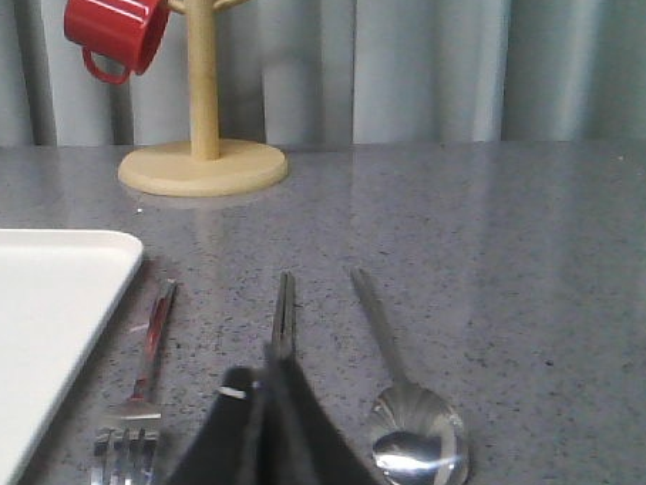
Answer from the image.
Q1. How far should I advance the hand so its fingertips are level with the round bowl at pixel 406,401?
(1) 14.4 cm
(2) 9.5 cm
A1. 1

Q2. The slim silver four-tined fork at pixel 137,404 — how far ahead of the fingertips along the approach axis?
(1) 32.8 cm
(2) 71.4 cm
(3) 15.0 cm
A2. 3

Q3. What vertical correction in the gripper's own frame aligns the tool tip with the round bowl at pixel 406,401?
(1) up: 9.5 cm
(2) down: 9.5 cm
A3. 2

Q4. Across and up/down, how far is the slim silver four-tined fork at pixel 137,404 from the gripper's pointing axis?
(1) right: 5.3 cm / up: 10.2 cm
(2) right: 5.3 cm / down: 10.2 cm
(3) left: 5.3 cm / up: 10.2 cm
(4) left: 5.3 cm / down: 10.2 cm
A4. 4

